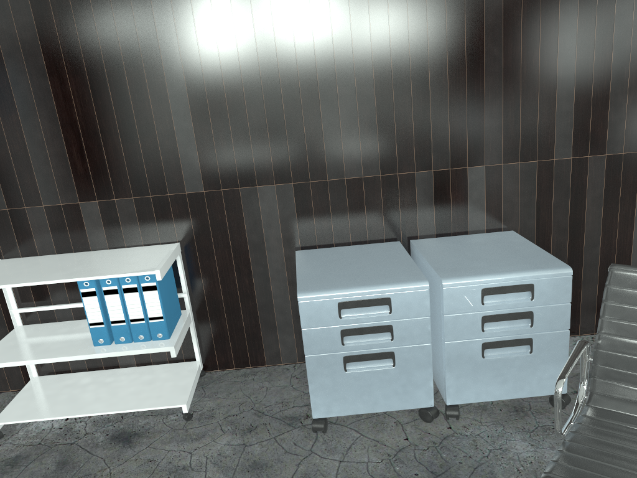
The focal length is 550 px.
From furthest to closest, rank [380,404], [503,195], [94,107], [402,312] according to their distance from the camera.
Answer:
[503,195] → [94,107] → [380,404] → [402,312]

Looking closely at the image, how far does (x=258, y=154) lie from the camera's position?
7.72 feet

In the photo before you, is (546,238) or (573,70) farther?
(546,238)

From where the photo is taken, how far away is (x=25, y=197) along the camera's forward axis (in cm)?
236

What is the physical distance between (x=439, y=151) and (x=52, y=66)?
1.63m

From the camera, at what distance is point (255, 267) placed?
2.51 meters

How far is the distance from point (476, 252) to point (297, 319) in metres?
0.89

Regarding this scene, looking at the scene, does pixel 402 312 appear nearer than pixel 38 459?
Yes

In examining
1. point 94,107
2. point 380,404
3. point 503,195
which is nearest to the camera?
point 380,404

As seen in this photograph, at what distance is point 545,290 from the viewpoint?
1977mm

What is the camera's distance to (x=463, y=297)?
6.46 feet

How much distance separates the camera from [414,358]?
2.05 meters

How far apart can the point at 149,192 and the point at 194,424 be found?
3.27ft

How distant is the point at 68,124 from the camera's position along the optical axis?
2278mm

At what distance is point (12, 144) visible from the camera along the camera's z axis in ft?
7.50

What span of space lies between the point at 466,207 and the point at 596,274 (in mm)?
733

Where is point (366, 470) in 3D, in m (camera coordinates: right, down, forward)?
(0.17, 0.81, 1.92)

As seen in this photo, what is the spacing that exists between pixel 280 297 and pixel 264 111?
846 millimetres

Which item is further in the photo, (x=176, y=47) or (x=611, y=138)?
(x=611, y=138)

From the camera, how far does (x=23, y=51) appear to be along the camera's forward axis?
2193 mm

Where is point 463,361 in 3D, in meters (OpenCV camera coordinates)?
(0.54, 0.46, 2.06)

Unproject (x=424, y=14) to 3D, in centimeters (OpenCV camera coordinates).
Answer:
(43, -91, 224)

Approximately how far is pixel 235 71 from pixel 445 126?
0.91 metres
